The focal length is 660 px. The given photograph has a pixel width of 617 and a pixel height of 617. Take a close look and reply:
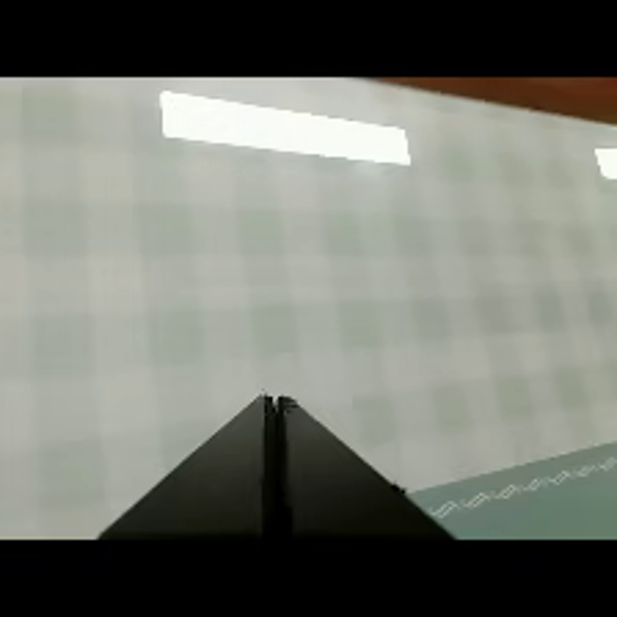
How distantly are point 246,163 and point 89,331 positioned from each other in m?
0.186

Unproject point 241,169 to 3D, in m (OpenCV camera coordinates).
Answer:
(-0.036, -0.117, 0.517)

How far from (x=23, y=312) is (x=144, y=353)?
8.0 centimetres

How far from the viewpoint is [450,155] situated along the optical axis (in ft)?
2.082

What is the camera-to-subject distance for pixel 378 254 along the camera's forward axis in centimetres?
56.1

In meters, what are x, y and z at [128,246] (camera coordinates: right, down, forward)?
(-0.110, -0.050, 0.457)

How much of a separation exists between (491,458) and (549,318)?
16.4 cm

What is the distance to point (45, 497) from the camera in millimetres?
391

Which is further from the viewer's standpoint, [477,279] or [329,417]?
[477,279]

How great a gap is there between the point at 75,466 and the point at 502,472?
35.1 centimetres

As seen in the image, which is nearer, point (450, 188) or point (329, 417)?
point (329, 417)

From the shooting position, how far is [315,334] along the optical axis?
51.0 centimetres

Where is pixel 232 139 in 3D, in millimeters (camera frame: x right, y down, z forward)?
(-43, -142, 520)

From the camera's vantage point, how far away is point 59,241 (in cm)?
43.5

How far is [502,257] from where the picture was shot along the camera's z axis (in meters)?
0.629

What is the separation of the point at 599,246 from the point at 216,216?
44.2 cm

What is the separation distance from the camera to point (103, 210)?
455 millimetres

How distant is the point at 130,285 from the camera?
0.450 meters

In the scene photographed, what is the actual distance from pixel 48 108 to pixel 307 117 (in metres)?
0.214

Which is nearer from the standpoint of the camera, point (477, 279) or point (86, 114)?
point (86, 114)

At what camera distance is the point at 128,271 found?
1.482ft
